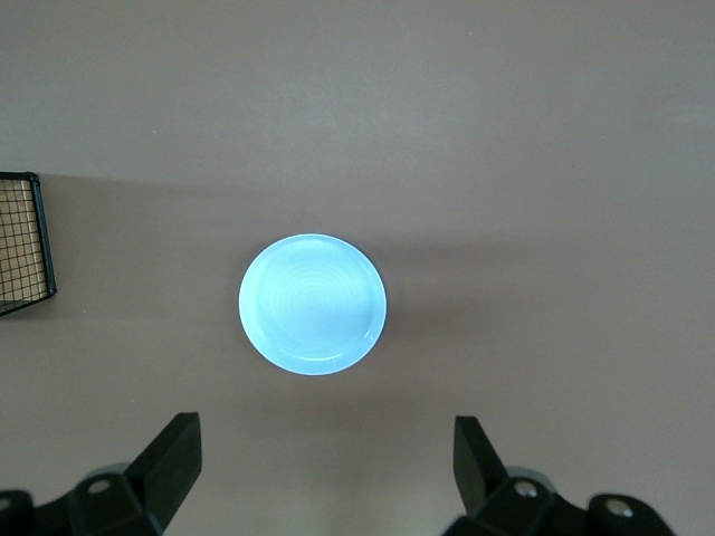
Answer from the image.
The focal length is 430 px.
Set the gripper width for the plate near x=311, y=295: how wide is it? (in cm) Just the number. 18.9
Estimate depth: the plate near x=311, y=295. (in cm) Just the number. 55.8
